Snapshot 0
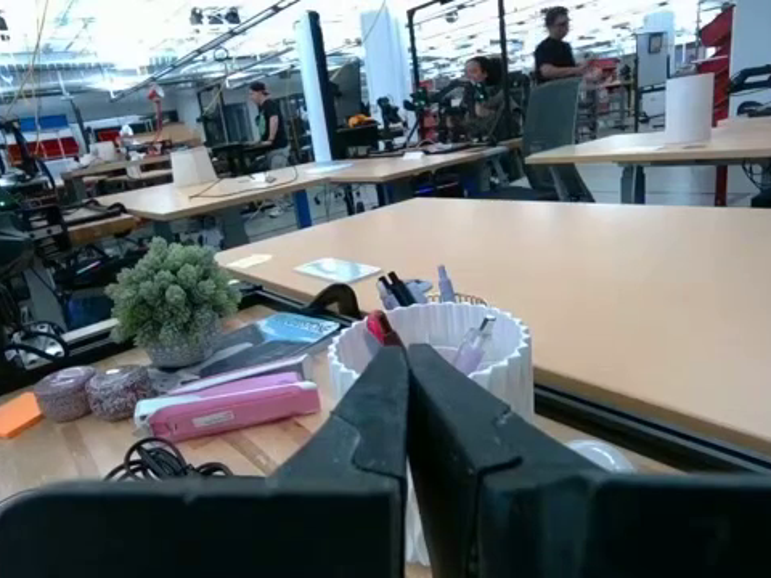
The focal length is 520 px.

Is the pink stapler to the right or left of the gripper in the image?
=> Left
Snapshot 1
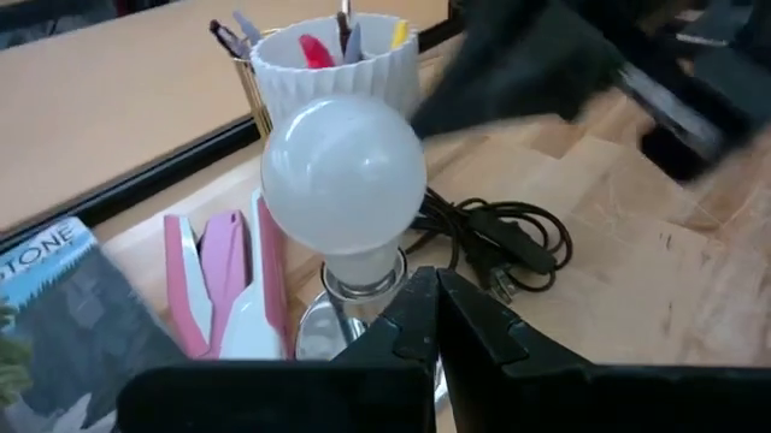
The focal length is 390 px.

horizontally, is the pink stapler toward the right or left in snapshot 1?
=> Left
